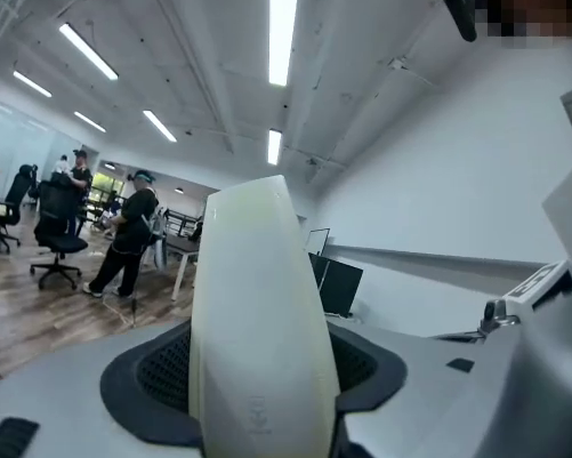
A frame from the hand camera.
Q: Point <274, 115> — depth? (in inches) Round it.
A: 115 in.
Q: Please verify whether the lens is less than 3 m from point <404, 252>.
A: Yes.
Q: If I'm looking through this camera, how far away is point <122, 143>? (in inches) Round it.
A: 158 in.
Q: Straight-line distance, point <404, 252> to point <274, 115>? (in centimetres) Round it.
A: 302 cm.
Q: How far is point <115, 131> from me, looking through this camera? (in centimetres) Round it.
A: 382 cm.
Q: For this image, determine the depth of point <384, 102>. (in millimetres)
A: 1727 mm.
